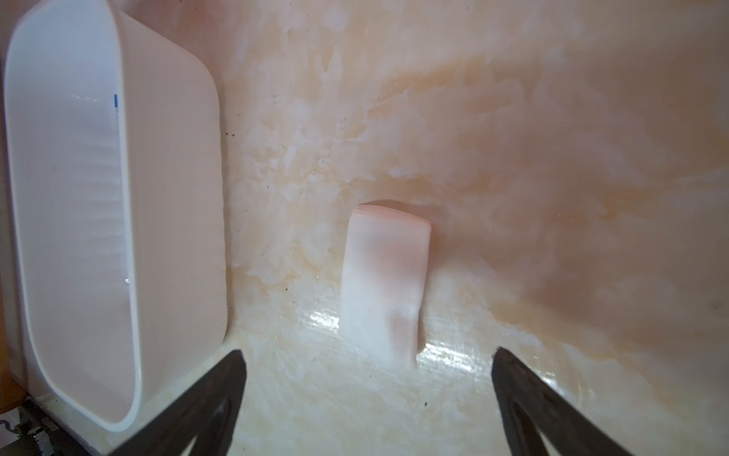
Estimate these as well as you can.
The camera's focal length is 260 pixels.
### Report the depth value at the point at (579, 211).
Its depth is about 10.9 cm.

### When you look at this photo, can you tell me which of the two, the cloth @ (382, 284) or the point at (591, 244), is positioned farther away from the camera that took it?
The cloth @ (382, 284) is further.

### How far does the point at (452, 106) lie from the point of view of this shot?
I'd estimate 12.6 cm.

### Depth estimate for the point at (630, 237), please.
Maybe 10.3 cm.

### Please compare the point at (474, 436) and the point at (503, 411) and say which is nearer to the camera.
The point at (503, 411).

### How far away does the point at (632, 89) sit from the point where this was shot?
It's about 10.0 cm away.

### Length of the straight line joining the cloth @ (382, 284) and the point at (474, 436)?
8.6 cm

